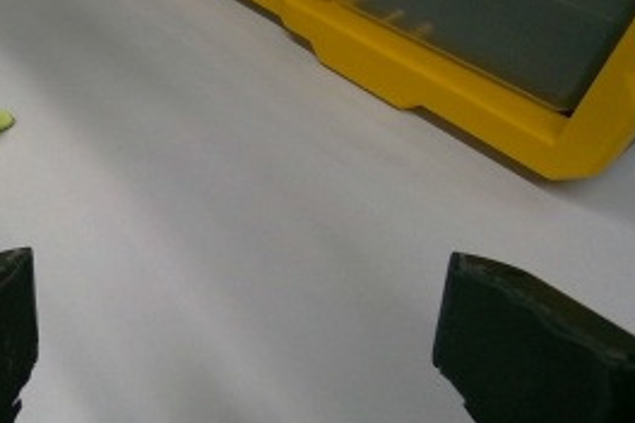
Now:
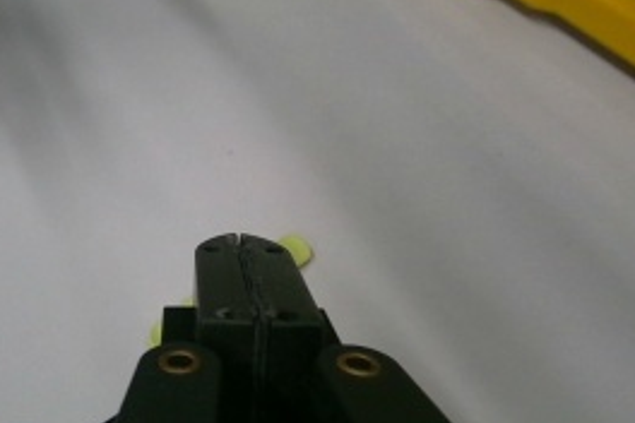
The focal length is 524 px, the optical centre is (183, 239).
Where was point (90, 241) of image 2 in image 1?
out of view
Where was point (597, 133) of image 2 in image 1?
[214, 32]
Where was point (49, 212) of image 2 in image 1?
out of view
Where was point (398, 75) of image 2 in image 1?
[92, 14]
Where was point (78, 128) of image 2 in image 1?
out of view
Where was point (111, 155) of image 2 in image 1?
out of view
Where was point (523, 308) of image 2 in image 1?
[152, 131]
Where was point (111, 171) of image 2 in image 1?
out of view
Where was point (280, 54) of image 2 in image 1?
[10, 10]
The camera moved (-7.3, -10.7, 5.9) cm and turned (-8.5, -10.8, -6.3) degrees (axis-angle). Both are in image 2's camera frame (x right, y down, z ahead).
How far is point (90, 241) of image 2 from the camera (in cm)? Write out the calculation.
In image 1: out of view, so can't triangulate
Depth ≈ 21.7 cm
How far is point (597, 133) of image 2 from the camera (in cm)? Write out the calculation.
In image 1: (214, 32)
Lens distortion: small
Without the rotation = (214, 32) rotated by (8.5, 10.8, 6.3) degrees = (352, -63)
Disparity in x = 352 - 597 = -245 px
Pixels from centre = 352 - 183 = 169 px
Depth = (focal length · move right - pixels from centre · move ahead) / disparity = (524 · (-7.3) - 169 · 5.9) / (-245) = (-3825.2 - 997.1) / (-245) = -4822.3 / (-245) = 19.7 cm
